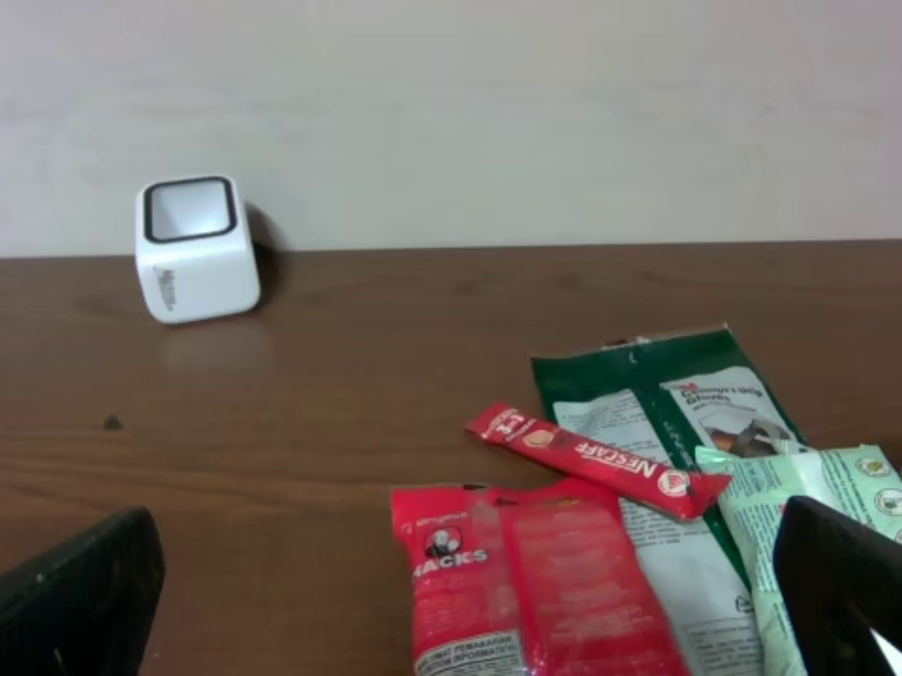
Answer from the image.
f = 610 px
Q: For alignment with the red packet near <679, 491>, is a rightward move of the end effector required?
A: Yes.
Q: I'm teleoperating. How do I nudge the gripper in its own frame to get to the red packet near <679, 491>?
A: Right by 10.3 cm, down by 11.4 cm, forward by 15.8 cm.
